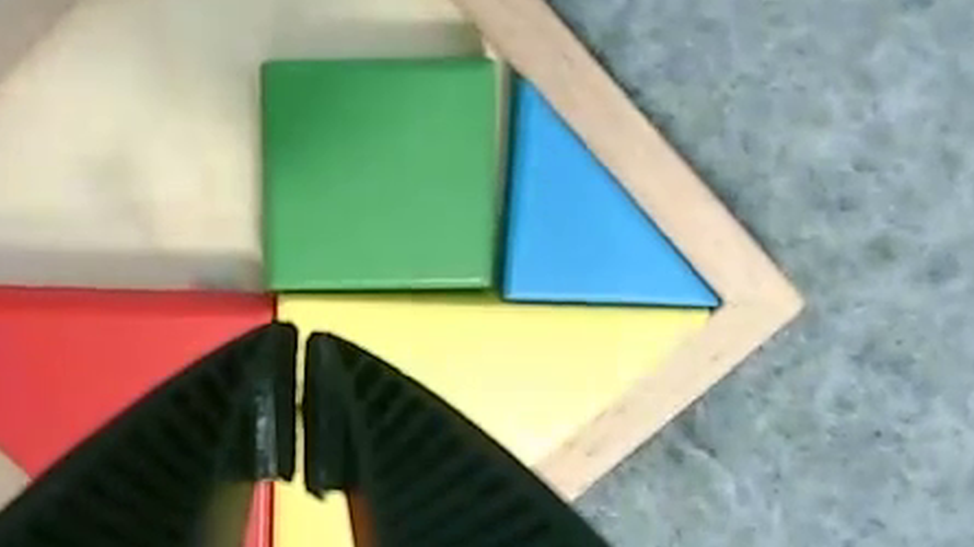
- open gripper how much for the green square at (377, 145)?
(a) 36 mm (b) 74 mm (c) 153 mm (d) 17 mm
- a
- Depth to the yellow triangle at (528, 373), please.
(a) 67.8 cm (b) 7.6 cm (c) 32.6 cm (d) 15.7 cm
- d
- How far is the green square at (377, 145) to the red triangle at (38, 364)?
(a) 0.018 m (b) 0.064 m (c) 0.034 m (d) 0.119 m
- b
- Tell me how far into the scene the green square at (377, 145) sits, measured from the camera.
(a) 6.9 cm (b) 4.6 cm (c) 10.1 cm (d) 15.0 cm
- d
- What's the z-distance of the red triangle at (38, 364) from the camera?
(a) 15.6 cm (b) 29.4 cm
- a
